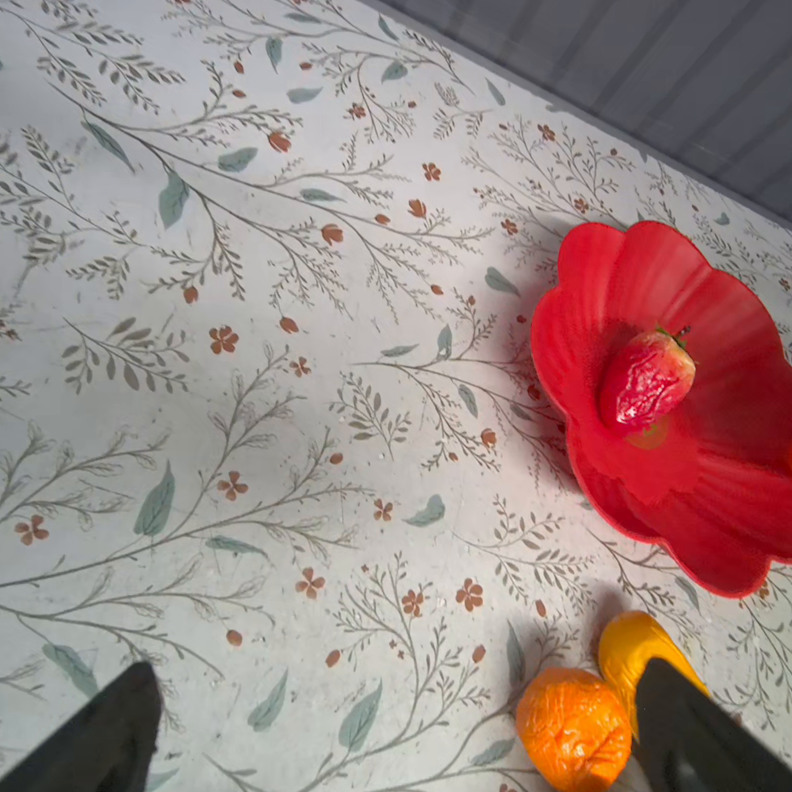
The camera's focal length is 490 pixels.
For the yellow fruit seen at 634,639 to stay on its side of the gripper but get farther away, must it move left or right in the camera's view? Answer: right
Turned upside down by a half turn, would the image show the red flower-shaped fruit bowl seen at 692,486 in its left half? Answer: yes
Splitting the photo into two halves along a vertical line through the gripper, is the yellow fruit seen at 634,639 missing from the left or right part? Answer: left
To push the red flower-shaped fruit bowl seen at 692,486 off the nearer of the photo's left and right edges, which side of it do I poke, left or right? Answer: left
